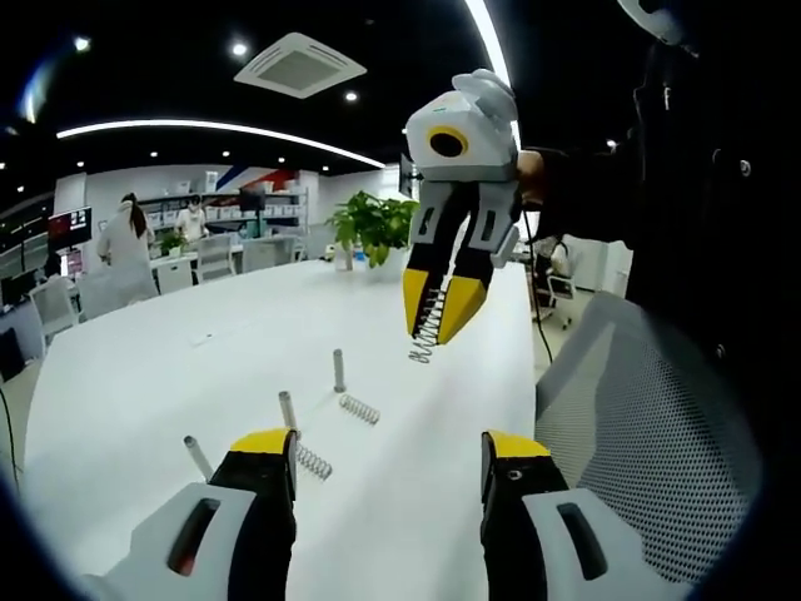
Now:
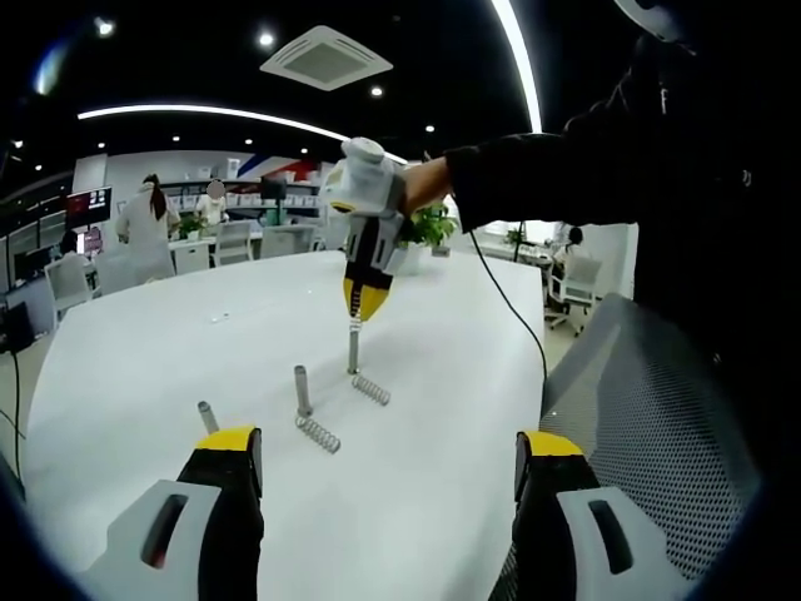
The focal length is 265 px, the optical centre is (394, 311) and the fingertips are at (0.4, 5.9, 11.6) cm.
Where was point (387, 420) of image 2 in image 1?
[378, 440]
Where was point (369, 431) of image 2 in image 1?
[361, 453]
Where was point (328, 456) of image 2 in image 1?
[320, 482]
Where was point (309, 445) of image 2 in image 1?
[300, 472]
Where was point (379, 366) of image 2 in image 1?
[366, 383]
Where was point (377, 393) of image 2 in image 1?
[366, 412]
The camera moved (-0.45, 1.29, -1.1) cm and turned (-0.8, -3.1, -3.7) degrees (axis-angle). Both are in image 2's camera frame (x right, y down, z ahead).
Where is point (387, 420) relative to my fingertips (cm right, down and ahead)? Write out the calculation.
In image 1: (378, 440)
Lens distortion: too large to triangulate
Depth by eye ≈ 26.7 cm
Right of the camera ≈ -0.8 cm
Down from the camera ≈ 11.6 cm
Offset = (right, down, depth) - fingertips = (-0.8, 11.6, 26.7) - (0.4, 5.9, 11.6) = (-1.2, 5.7, 15.1) cm
Would the fingertips close on that exact spot? no
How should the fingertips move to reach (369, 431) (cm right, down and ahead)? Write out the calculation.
In image 1: (361, 453)
Lens distortion: too large to triangulate
Depth by eye ≈ 24.9 cm
Right of the camera ≈ -2.5 cm
Down from the camera ≈ 12.1 cm
Offset = (right, down, depth) - fingertips = (-2.5, 12.1, 24.9) - (0.4, 5.9, 11.6) = (-2.9, 6.2, 13.3) cm
Would the fingertips close on that exact spot? no
